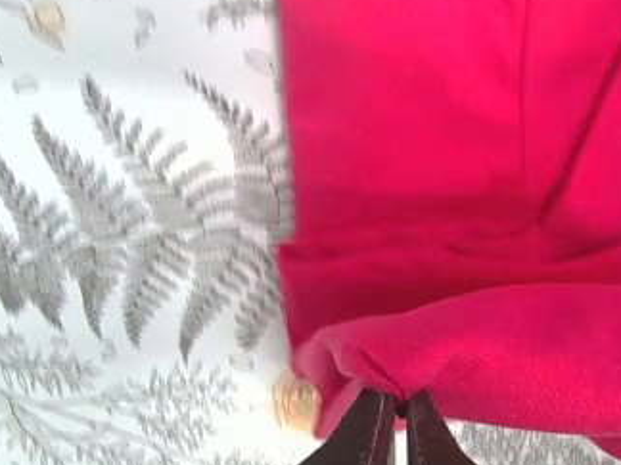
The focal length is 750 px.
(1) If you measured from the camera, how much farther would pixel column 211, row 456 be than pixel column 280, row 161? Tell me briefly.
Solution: Around 5 centimeters, I think.
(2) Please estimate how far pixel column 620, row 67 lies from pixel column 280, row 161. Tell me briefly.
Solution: approx 11 centimeters
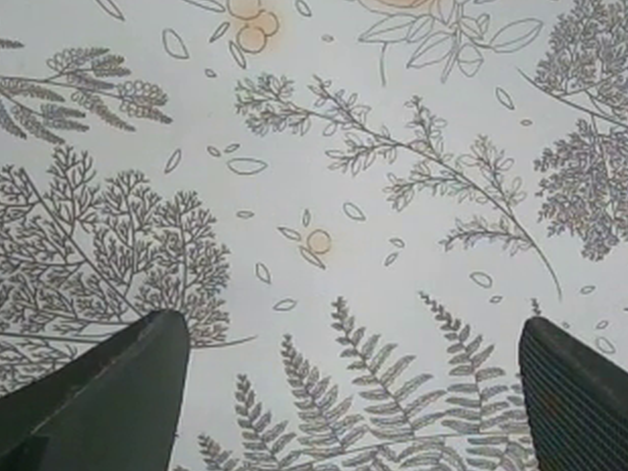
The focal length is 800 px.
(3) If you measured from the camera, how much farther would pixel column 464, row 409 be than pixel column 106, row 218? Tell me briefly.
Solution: Around 5 centimeters, I think.
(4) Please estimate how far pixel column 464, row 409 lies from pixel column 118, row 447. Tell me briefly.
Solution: approx 17 centimeters
